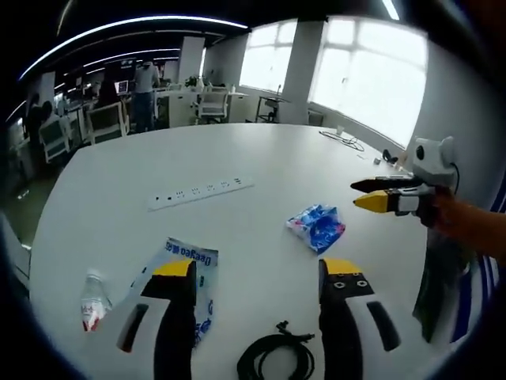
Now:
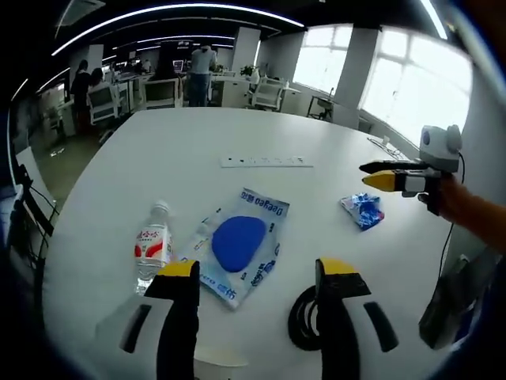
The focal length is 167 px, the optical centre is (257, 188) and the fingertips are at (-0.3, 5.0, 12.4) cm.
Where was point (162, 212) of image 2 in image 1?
[95, 282]
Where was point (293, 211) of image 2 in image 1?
[226, 255]
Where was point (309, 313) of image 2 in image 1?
[260, 363]
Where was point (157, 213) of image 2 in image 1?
[91, 283]
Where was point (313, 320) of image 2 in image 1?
[265, 369]
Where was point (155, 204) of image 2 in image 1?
[87, 274]
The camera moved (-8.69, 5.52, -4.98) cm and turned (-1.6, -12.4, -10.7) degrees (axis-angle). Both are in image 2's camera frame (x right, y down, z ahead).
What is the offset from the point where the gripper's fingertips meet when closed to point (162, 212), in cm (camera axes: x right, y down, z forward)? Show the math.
Match in image 1: (95, 282)
Lens distortion: too large to triangulate
Estimated depth ≈ 23.3 cm
Right of the camera ≈ -15.2 cm
Down from the camera ≈ 3.8 cm
From the fingertips = (right, down, depth) − fingertips = (-15.2, 3.8, 23.3) − (-0.3, 5.0, 12.4) = (-14.9, -1.2, 10.9) cm
Would the fingertips close on that exact spot? no
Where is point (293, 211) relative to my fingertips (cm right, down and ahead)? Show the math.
Match in image 1: (226, 255)
Lens distortion: too large to triangulate
Estimated depth ≈ 34.4 cm
Right of the camera ≈ 7.6 cm
Down from the camera ≈ 4.9 cm
From the fingertips = (right, down, depth) − fingertips = (7.6, 4.9, 34.4) − (-0.3, 5.0, 12.4) = (7.9, -0.1, 22.0) cm
Would the fingertips close on that exact spot? no
